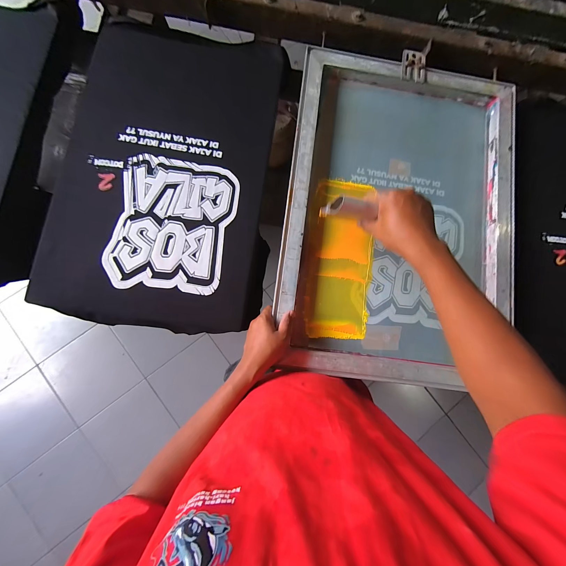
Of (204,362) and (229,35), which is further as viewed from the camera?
(204,362)

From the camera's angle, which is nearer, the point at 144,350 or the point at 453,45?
the point at 453,45

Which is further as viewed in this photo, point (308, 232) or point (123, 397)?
point (123, 397)

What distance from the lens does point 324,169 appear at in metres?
0.51

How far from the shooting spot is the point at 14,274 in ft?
1.59

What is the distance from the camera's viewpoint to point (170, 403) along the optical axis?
4.302ft

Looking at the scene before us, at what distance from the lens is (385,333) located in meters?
0.48

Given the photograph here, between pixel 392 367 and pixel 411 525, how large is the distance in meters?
0.28

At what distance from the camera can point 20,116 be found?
0.46 metres

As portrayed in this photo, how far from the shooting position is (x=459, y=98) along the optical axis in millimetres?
546

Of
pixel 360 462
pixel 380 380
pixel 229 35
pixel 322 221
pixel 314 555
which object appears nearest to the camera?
pixel 314 555

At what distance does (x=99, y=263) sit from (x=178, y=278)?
0.14m

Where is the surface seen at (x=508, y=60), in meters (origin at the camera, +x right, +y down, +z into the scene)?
(0.501, -0.495, 0.531)

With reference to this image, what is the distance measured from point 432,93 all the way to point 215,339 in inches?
52.02

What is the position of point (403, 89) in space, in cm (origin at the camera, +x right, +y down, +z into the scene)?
(26.7, -42.9, 52.9)

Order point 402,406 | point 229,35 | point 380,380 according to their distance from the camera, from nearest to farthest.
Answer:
point 380,380 → point 229,35 → point 402,406

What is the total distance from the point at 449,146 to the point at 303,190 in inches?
14.71

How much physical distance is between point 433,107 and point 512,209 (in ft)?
0.95

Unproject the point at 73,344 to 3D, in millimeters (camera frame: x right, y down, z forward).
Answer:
(-1094, 319, 1248)

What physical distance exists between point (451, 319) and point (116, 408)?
5.132 ft

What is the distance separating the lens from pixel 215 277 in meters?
0.47

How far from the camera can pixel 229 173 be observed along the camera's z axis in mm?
493

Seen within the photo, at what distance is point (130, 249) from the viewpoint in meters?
0.46
